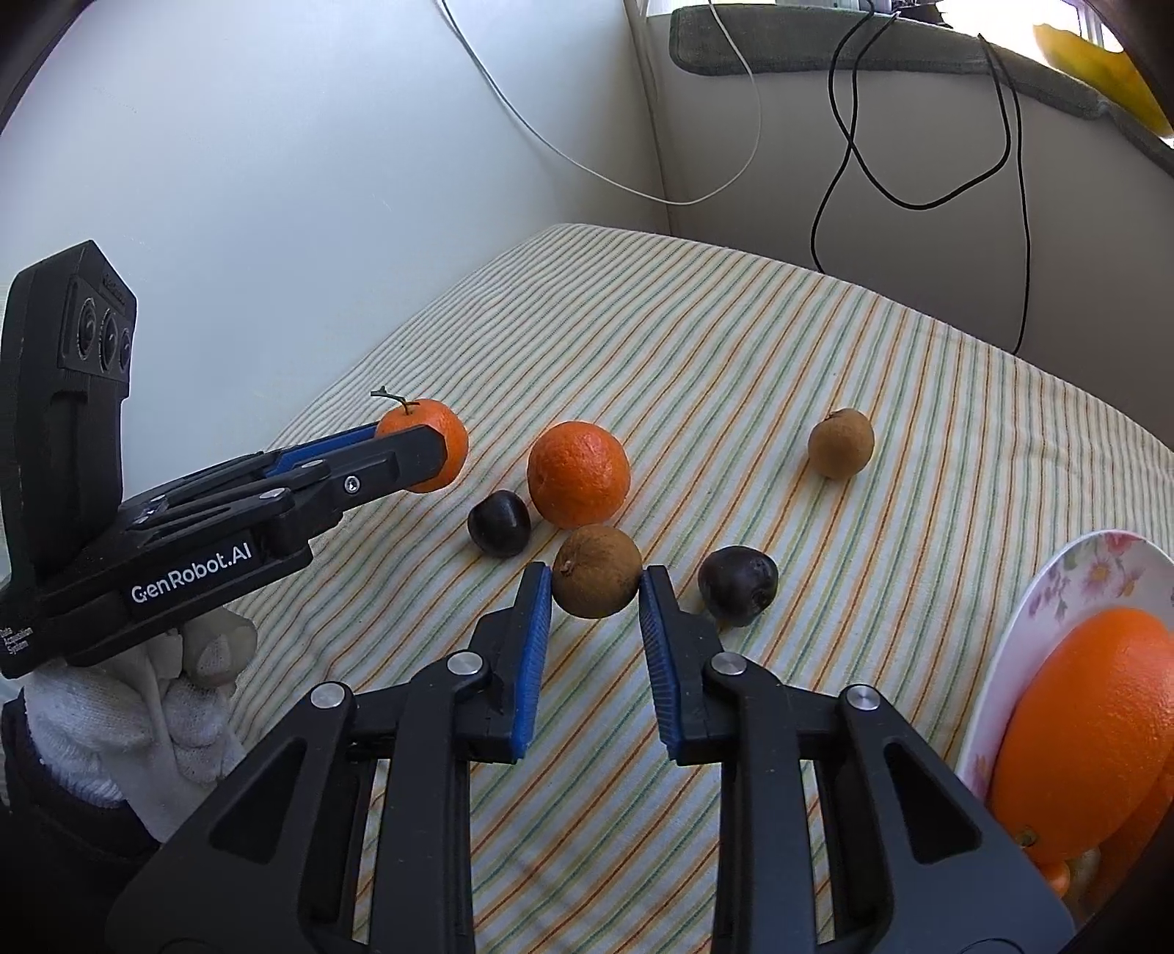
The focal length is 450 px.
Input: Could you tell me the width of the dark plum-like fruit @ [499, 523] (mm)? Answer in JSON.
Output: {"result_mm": 24}
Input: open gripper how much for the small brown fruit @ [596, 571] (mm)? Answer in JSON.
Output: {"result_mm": 22}
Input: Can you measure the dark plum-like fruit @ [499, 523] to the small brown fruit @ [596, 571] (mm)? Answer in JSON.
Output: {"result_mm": 65}
